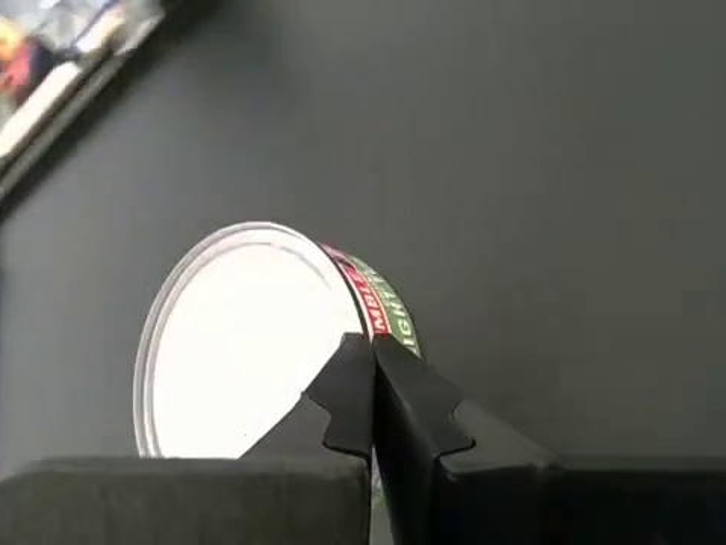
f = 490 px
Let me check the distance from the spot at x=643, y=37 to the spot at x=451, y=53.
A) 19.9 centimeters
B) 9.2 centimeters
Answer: B) 9.2 centimeters
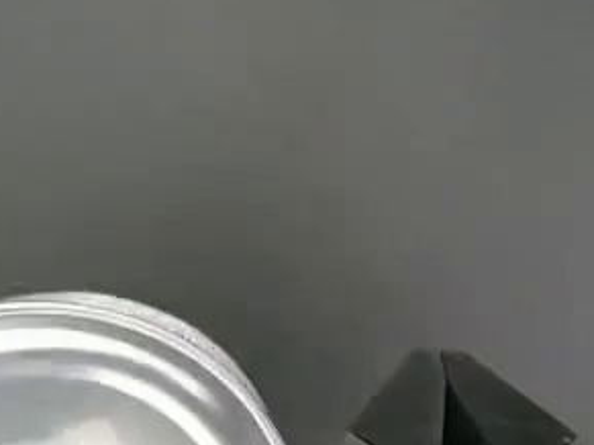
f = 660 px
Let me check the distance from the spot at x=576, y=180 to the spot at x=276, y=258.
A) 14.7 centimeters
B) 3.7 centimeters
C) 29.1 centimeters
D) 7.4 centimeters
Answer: D) 7.4 centimeters
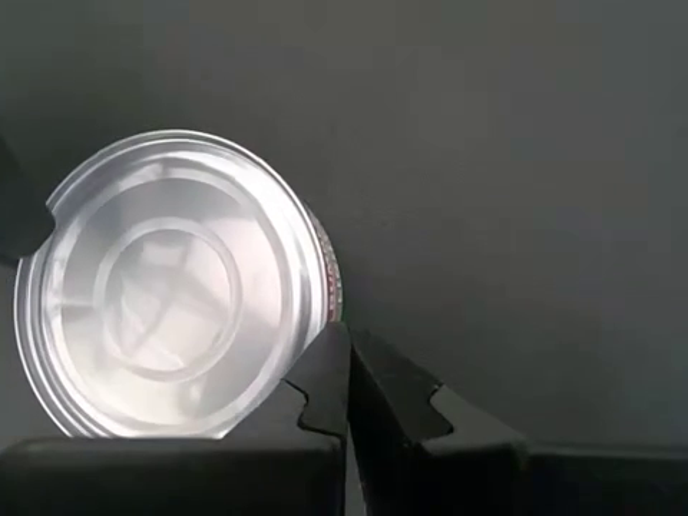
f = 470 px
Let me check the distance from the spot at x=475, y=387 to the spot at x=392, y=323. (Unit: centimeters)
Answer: 2.9 centimeters.
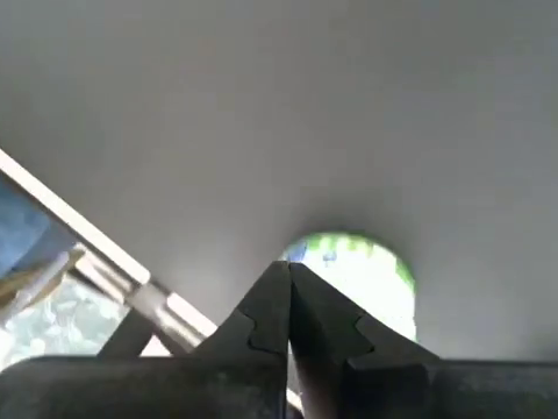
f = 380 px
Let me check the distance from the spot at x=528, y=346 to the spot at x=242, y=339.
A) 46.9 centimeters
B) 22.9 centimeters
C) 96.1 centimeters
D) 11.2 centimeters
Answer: B) 22.9 centimeters
